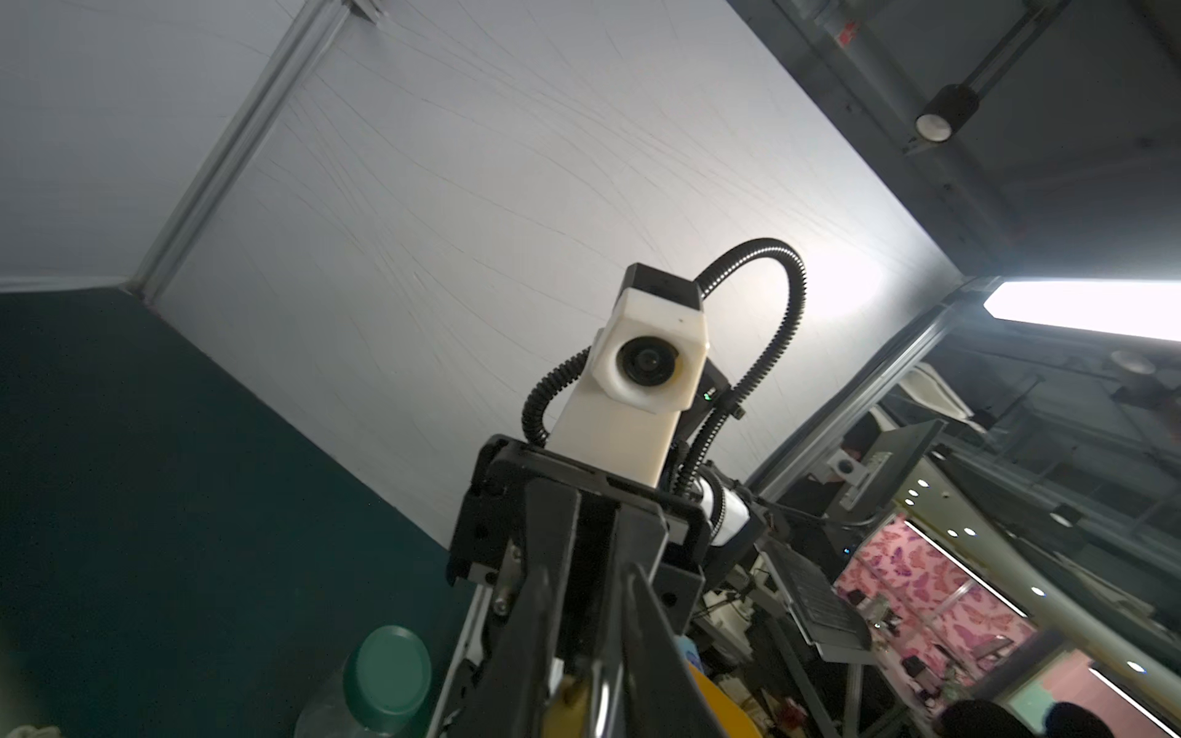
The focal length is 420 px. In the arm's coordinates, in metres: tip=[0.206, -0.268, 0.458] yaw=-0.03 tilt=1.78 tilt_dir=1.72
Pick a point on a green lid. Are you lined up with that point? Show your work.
Green lid: pixel (383, 677)
Where the gripper would land if lowered straight down: below the image
Gap right in the image: about 0.045 m
Gap up in the image: about 0.251 m
Image right, in the arm's axes = (cos(yaw), sin(yaw)) = (cos(-0.03), sin(-0.03)) = (1.000, -0.030)
Image up, in the arm's axes = (-sin(yaw), cos(yaw)) = (0.030, 1.000)
Move = gap right * image right + gap up * image up = 0.045 * (1.000, -0.030) + 0.251 * (0.030, 1.000) = (0.053, 0.250) m
New position = tip + move = (0.206, -0.268) + (0.053, 0.250) = (0.259, -0.018) m
Length of the move = sqrt(0.053^2 + 0.250^2) = 0.256 m
Lined up (within 0.02 m)? 0.256 >= 0.02, so no
